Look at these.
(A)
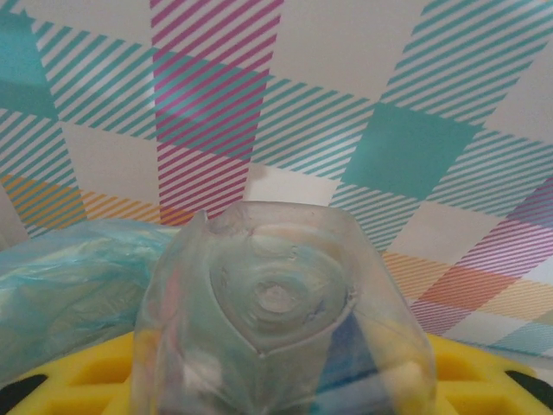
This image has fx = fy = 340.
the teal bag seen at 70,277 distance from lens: 16 cm.
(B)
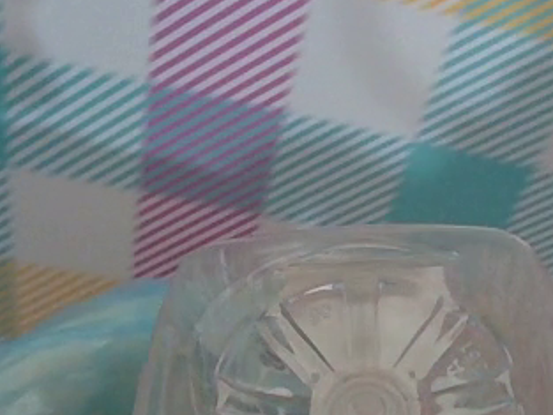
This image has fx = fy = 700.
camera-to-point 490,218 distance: 49 cm.
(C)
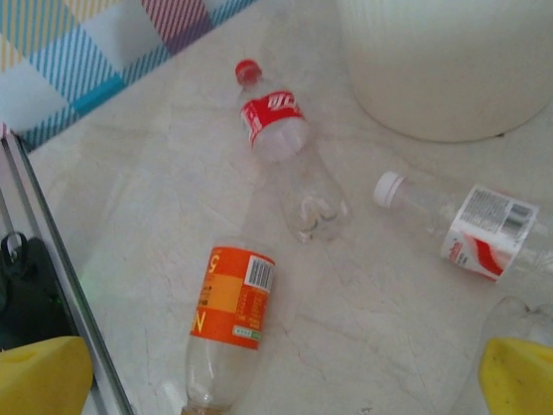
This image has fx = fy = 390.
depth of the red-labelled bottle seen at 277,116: 39 cm.
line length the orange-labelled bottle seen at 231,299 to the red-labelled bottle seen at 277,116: 19 cm.
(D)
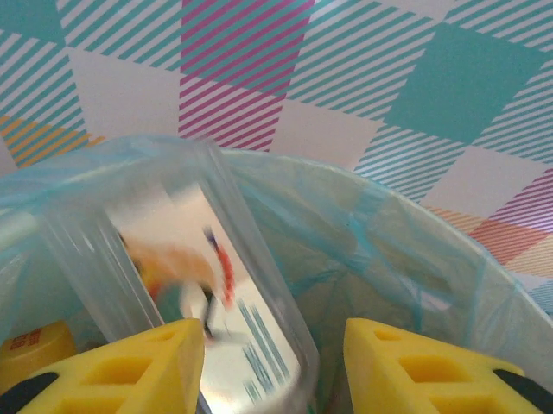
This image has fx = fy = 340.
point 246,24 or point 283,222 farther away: Point 246,24.
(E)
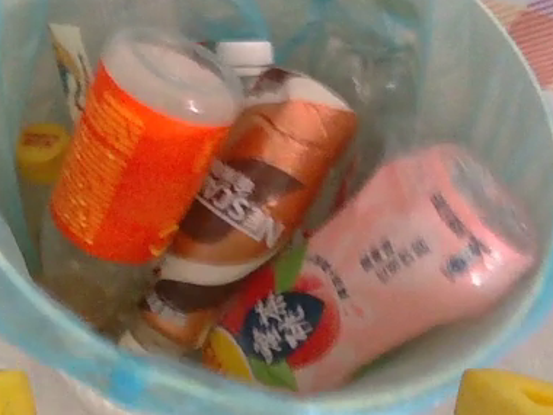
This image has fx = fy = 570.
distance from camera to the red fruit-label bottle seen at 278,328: 26 cm.
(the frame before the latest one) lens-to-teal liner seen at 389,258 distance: 18 cm.
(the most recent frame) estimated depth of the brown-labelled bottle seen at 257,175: 25 cm.
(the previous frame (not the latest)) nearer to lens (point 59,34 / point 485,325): Point 485,325.
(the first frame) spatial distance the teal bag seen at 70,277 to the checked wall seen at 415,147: 27 cm.
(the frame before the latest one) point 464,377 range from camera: 6 cm.
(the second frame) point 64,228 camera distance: 53 cm.
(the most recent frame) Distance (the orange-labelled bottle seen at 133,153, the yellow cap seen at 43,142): 9 cm.
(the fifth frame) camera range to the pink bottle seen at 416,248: 21 cm.
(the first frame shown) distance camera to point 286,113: 28 cm.
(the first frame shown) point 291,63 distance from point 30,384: 24 cm.
